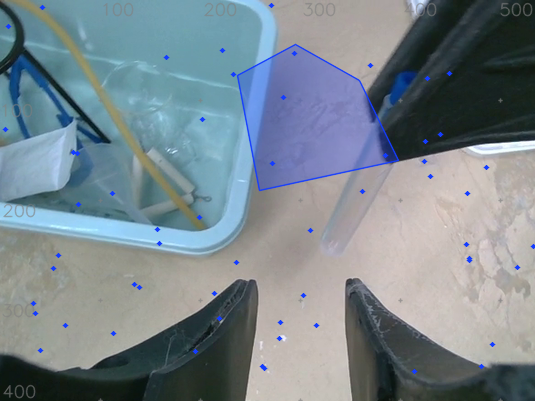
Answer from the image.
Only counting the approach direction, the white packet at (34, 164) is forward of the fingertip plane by 16.8 centimetres.
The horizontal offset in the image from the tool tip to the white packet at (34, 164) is 22.8 centimetres to the left.
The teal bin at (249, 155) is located 14.7 centimetres from the end effector's fingertips.
